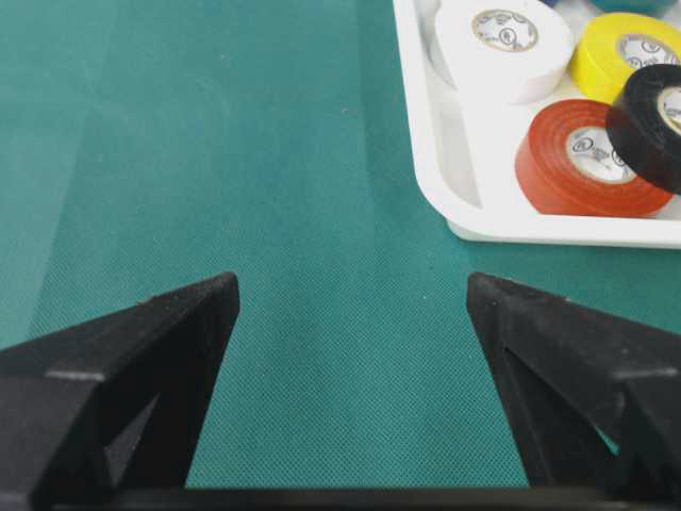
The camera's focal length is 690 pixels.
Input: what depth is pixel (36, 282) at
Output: 29.3cm
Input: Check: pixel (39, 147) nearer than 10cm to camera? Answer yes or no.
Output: no
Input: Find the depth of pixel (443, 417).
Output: 26.8cm
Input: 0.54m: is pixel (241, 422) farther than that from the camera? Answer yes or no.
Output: no
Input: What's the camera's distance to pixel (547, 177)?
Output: 31.3cm
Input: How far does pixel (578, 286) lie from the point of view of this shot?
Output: 30.6cm
